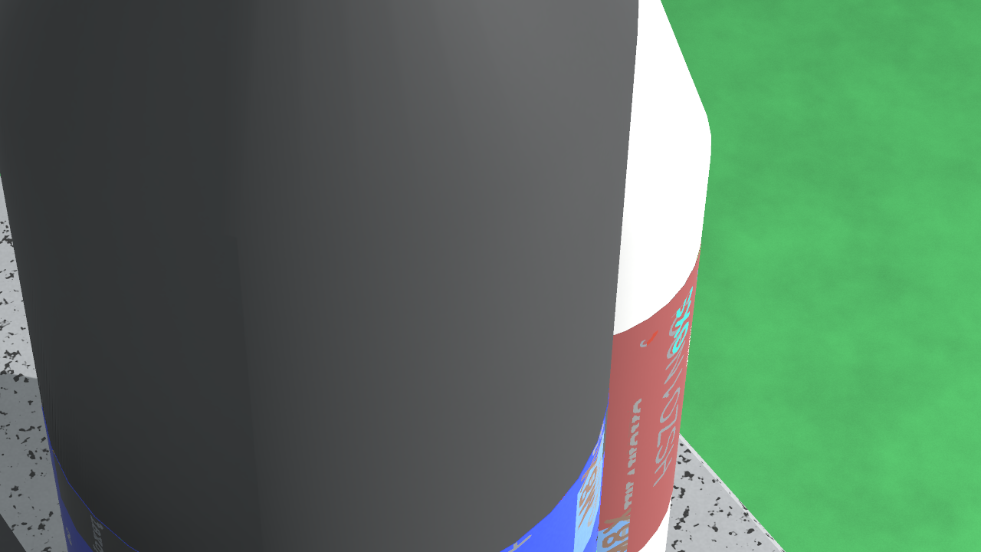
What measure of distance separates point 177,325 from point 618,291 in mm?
135

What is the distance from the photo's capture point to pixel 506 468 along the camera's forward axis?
366 mm

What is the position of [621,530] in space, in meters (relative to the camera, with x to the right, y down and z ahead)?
(0.026, 0.050, 0.509)

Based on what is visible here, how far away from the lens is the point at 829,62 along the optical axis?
1824 mm

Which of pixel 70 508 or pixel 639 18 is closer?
pixel 70 508

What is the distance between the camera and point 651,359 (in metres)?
0.473

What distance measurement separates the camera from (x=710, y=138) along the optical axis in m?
0.460

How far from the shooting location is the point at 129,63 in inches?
12.32

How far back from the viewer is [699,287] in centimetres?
168.2

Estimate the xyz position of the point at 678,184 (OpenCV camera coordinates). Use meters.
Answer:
(0.032, -0.016, 0.447)

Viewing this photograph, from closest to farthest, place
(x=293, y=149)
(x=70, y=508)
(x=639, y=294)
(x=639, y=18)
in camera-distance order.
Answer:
(x=293, y=149), (x=70, y=508), (x=639, y=18), (x=639, y=294)

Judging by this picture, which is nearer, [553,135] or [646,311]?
[553,135]

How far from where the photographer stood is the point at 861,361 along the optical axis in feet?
5.388

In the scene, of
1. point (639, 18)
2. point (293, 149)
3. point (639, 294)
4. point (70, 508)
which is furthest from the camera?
point (639, 294)

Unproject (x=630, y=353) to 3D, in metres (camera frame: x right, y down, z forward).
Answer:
(0.025, 0.014, 0.467)

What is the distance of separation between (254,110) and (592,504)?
0.389ft

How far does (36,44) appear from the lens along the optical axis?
0.323 meters

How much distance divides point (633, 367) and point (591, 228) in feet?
0.418

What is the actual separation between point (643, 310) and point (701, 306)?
1.216m

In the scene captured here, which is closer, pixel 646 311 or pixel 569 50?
pixel 569 50

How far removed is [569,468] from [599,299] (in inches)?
1.25

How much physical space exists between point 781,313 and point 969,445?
15.2cm

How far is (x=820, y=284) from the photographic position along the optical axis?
1.685m
